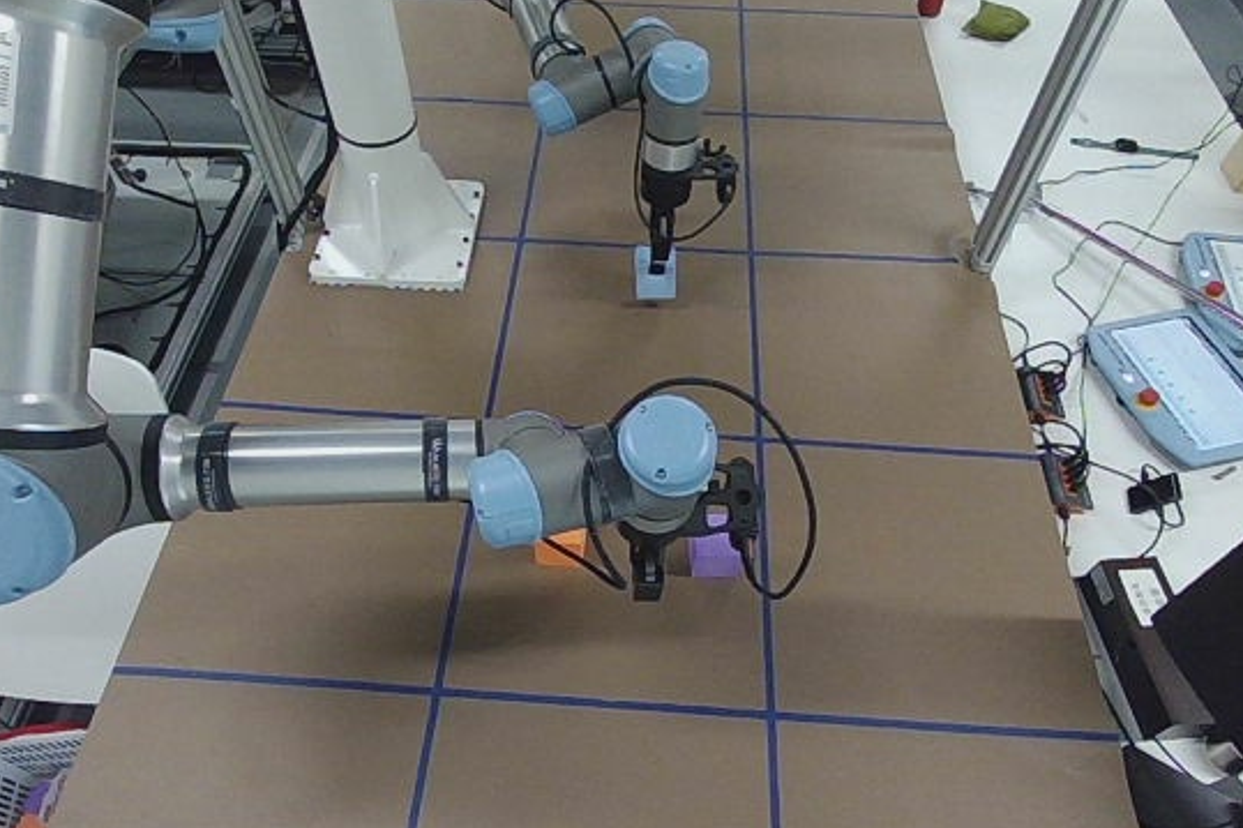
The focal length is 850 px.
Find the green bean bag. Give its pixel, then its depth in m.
(992, 19), 2.038 m
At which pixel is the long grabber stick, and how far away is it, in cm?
(1064, 220), 165.5 cm
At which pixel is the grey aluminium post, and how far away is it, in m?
(1075, 74), 1.137 m
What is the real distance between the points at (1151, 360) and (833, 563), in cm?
74.6
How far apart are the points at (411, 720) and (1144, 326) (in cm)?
136.4
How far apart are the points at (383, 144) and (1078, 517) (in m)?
1.175
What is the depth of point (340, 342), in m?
1.340
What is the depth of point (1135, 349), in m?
1.443
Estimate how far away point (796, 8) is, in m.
1.940
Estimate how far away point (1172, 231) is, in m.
1.642
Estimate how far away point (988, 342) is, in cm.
134.2
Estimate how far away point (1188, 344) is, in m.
1.456
